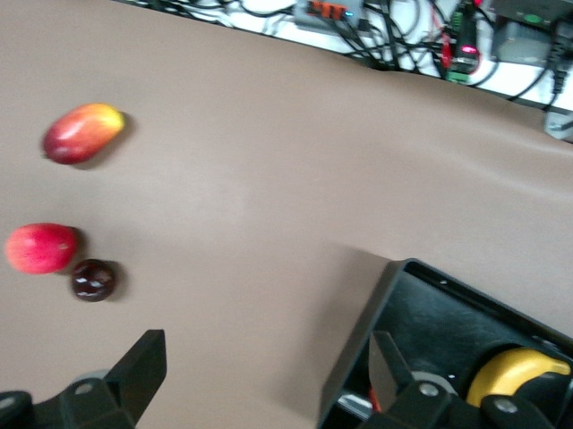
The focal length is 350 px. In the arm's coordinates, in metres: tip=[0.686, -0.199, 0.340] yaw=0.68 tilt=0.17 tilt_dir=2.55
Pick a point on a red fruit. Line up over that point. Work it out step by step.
Red fruit: pixel (40, 248)
Going straight down, the gripper lands at: (295, 278)
Error right in the image ≈ -0.340 m
Error up in the image ≈ 0.050 m
Image right, in the arm's axes = (cos(yaw), sin(yaw)) = (cos(0.68), sin(0.68)) = (0.778, 0.629)
Image up, in the arm's axes = (-sin(yaw), cos(yaw)) = (-0.629, 0.778)
Move = error right · image right + error up · image up = -0.340 · (0.778, 0.629) + 0.050 · (-0.629, 0.778) = (-0.296, -0.175) m
New position = tip + move = (0.686, -0.199) + (-0.296, -0.175) = (0.390, -0.374) m
Length of the move = √((-0.296)² + (-0.175)²) = 0.344 m
Lined up before the move (within 0.02 m)? 0.344 ≥ 0.02, so no
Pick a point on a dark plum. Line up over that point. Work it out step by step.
Dark plum: pixel (94, 280)
Going straight down, the gripper lands at: (295, 278)
Error right in the image ≈ -0.274 m
Error up in the image ≈ 0.006 m
Image right, in the arm's axes = (cos(yaw), sin(yaw)) = (cos(0.68), sin(0.68)) = (0.778, 0.629)
Image up, in the arm's axes = (-sin(yaw), cos(yaw)) = (-0.629, 0.778)
Move = error right · image right + error up · image up = -0.274 · (0.778, 0.629) + 0.006 · (-0.629, 0.778) = (-0.217, -0.168) m
New position = tip + move = (0.686, -0.199) + (-0.217, -0.168) = (0.469, -0.367) m
Length of the move = √((-0.217)² + (-0.168)²) = 0.274 m
Lined up before the move (within 0.02 m)? 0.274 ≥ 0.02, so no
